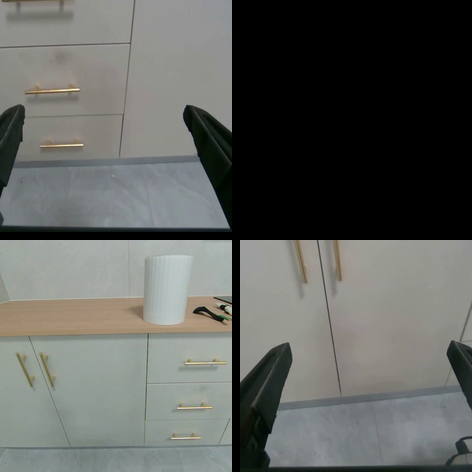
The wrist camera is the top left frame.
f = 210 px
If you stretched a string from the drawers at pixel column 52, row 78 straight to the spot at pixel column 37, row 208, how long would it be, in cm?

47 cm or so.

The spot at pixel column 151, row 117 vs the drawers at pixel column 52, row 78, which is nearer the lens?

The drawers at pixel column 52, row 78, by the look of it.

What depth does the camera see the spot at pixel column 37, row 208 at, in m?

About 0.71 m from the camera.

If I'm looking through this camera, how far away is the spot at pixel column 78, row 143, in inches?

Its depth is about 28 in.

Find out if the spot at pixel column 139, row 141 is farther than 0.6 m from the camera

Yes.

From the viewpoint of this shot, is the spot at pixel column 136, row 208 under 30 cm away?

No.

